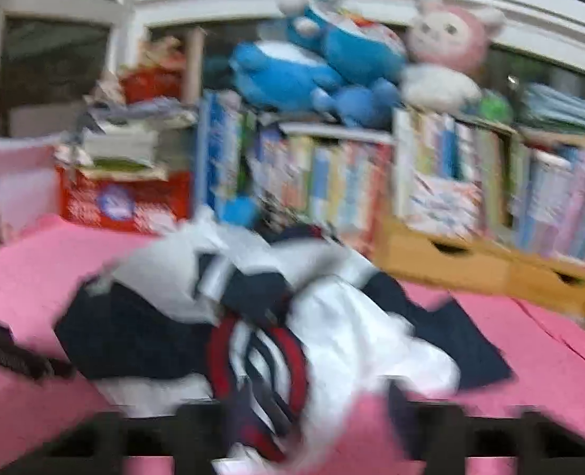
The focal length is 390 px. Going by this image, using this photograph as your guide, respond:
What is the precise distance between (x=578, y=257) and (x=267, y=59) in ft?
2.17

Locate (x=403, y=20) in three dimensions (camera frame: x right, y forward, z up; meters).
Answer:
(0.217, 0.701, 0.458)

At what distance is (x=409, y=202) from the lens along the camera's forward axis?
647 mm

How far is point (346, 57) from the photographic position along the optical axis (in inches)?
24.65

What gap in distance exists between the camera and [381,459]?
0.28 metres

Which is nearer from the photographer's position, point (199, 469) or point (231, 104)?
point (199, 469)

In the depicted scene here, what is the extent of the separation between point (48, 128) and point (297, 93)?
0.57 m

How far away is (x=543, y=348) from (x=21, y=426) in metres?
0.64

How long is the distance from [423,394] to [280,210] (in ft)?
1.50

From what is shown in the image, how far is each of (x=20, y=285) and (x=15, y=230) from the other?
10.14 inches

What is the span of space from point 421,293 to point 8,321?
624 mm

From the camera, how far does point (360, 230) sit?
0.70 meters

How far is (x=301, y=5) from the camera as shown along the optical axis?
23.65 inches

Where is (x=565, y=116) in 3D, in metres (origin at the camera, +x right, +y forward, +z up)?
(0.484, 0.564, 0.241)

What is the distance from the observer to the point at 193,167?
2.346 feet

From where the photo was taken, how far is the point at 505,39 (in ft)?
2.12

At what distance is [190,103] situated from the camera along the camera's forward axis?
690 mm

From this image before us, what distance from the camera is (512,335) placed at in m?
0.49

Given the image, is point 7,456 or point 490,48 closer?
point 7,456

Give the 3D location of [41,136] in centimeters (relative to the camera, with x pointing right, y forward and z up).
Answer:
(-56.7, 73.8, 24.7)

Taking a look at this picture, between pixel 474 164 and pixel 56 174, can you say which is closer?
pixel 474 164

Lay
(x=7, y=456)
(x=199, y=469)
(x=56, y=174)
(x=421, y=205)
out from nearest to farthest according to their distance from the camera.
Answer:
(x=199, y=469)
(x=7, y=456)
(x=421, y=205)
(x=56, y=174)

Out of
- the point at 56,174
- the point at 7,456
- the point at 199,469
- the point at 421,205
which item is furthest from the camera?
the point at 56,174
